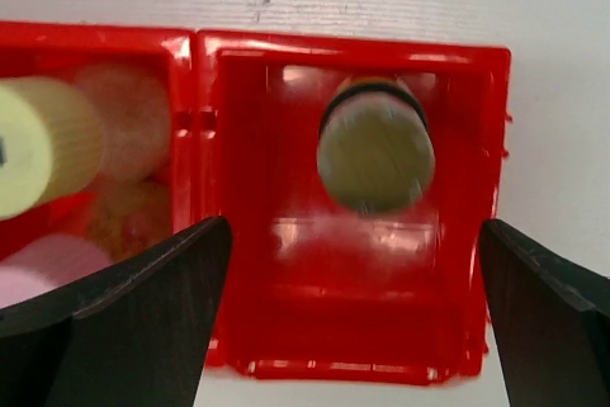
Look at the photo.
To grab the pink cap located at column 36, row 270, do I steer left or right? Answer: left
By how much should the gripper move forward to bring its tips level with the yellow cap located at column 23, row 148 in meters? Answer: 0.025
Where does the brown cap located at column 377, row 159 sit laterally compared with the fingertips in meters? Use signs: + is right. Answer: 0.006
For the next grasp on the yellow cap located at column 23, row 148, shift left or shift right? Answer: left
